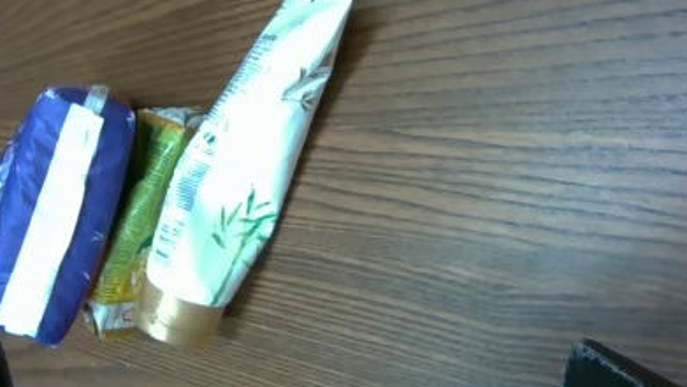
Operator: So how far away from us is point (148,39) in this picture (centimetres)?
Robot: Around 38.3 cm.
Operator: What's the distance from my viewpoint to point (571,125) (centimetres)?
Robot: About 27.1 cm.
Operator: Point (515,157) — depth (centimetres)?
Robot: Around 28.1 cm.
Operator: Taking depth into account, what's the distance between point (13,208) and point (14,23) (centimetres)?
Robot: Approximately 26.3 cm.
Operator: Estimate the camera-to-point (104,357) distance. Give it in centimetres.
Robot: The depth is 38.1 cm.
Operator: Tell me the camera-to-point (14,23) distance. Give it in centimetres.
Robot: I'd estimate 44.7 cm.
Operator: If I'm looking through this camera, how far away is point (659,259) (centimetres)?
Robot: Somewhere near 25.5 cm.
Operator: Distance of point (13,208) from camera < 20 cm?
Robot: No
